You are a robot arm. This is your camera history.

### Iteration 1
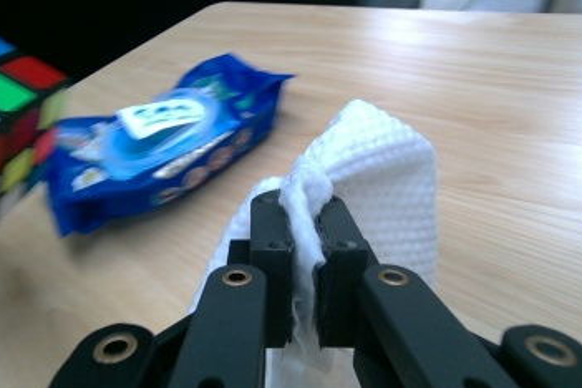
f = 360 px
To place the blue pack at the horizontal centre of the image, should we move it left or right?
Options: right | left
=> right

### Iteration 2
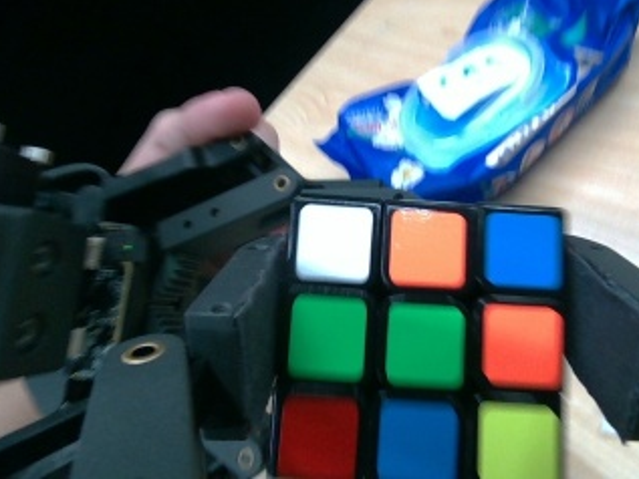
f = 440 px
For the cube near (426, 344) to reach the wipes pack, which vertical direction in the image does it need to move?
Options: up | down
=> up
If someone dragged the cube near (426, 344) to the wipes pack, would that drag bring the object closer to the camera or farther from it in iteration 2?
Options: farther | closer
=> farther
